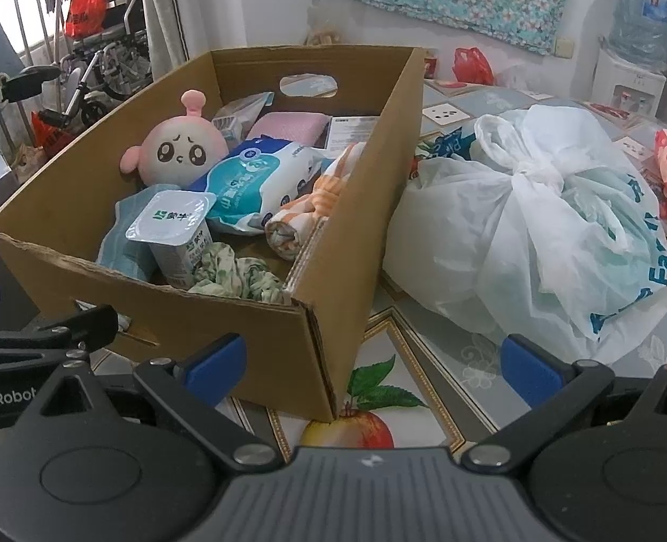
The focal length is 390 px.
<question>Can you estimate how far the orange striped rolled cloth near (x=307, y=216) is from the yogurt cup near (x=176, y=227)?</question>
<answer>About 10.6 centimeters</answer>
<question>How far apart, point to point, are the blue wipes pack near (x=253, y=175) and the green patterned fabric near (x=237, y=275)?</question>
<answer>About 10.6 centimeters</answer>
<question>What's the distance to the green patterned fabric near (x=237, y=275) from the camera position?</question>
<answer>About 30.0 centimeters</answer>
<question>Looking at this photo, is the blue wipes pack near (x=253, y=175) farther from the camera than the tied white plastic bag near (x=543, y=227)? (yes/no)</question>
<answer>Yes</answer>
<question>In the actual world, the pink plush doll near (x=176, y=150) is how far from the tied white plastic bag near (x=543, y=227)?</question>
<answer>About 33.4 centimeters</answer>
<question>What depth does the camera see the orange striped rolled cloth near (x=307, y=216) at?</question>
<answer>About 32.4 centimeters</answer>
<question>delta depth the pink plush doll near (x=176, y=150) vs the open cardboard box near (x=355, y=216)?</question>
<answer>About 15.6 centimeters</answer>
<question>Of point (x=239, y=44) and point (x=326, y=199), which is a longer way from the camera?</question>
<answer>Point (x=239, y=44)</answer>
